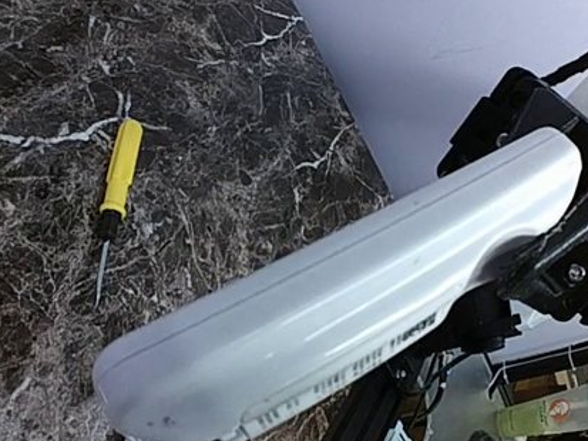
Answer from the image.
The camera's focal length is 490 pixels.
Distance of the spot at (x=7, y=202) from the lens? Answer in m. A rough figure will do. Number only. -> 0.27
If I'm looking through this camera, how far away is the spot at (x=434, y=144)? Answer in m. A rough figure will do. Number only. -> 0.73
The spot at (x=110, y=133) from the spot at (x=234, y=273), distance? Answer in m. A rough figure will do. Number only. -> 0.15
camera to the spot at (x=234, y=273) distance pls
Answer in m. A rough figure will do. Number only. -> 0.41
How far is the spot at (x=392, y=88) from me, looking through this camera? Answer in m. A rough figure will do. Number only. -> 0.72
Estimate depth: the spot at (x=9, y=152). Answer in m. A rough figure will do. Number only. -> 0.28
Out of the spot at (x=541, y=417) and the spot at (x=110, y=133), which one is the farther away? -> spot at (x=541, y=417)
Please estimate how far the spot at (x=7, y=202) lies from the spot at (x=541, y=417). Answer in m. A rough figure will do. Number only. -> 0.83
